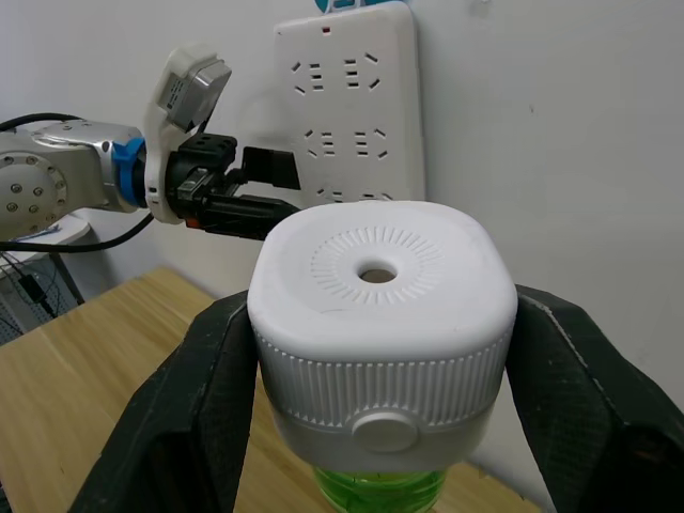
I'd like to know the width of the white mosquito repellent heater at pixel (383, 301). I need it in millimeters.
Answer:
Around 48 millimeters.
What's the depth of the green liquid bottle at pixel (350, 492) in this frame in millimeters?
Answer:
Around 99 millimeters.
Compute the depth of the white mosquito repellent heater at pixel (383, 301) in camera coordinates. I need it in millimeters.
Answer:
Around 80 millimeters.
